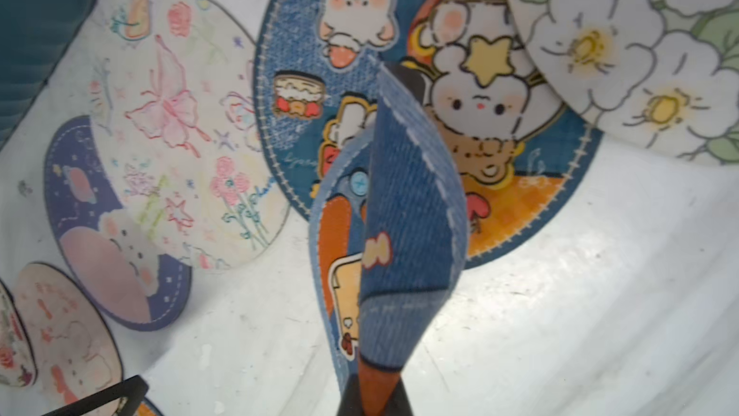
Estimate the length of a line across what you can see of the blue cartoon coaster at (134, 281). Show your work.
Actual span ≈ 18.1 cm
Edge pixels: (49, 148), (166, 324)
Span in the image = √((166 - 49)² + (324 - 148)²) = 211 px
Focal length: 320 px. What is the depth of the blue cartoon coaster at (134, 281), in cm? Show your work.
Distance = focal length · actual span / span in the image = 320 · 18.1 / 211 = 27.5 cm
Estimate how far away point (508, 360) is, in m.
0.18
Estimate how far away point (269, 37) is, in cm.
18.6
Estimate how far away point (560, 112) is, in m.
0.15
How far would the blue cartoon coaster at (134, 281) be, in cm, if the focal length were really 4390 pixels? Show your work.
Distance = focal length · actual span / span in the image = 4390 · 18.1 / 211 = 376.6 cm
